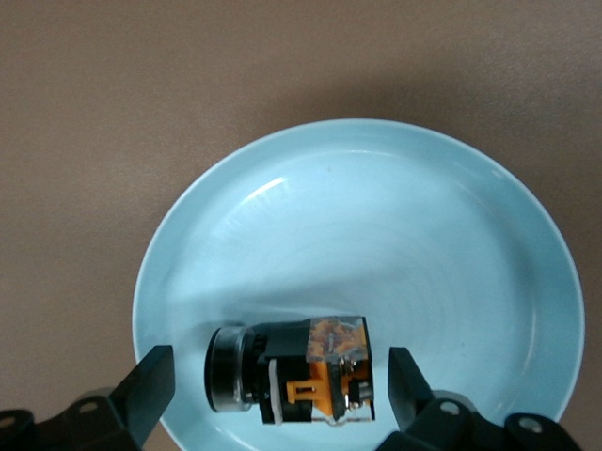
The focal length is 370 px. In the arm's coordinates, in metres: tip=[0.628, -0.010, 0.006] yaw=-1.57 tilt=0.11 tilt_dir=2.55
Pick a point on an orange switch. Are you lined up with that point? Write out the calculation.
Orange switch: at (300, 374)
Going straight down, the gripper lands at: (281, 367)
Gap right in the image ~ 0.011 m
Gap up in the image ~ 0.012 m
Image right, in the arm's axes = (cos(yaw), sin(yaw)) = (cos(-1.57), sin(-1.57)) = (0.001, -1.000)
Image up, in the arm's axes = (-sin(yaw), cos(yaw)) = (1.000, 0.001)
Move = gap right * image right + gap up * image up = 0.011 * (0.001, -1.000) + 0.012 * (1.000, 0.001) = (0.012, -0.011) m
Target = tip + move = (0.628, -0.010) + (0.012, -0.011) = (0.640, -0.021) m
Distance to move = sqrt(0.012**2 + (-0.011)**2) = 0.016 m
Lined up (within 0.02 m)? 0.016 < 0.02, so yes
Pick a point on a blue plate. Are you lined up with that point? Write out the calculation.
Blue plate: at (443, 244)
Going straight down, the gripper lands at: (281, 367)
Gap right in the image ~ 0.071 m
Gap up in the image ~ 0.055 m
Image right, in the arm's axes = (cos(yaw), sin(yaw)) = (cos(-1.57), sin(-1.57)) = (0.001, -1.000)
Image up, in the arm's axes = (-sin(yaw), cos(yaw)) = (1.000, 0.001)
Move = gap right * image right + gap up * image up = 0.071 * (0.001, -1.000) + 0.055 * (1.000, 0.001) = (0.055, -0.071) m
Target = tip + move = (0.628, -0.010) + (0.055, -0.071) = (0.683, -0.081) m
Distance to move = sqrt(0.055**2 + (-0.071)**2) = 0.090 m
Lined up (within 0.02 m)? 0.090 >= 0.02, so no
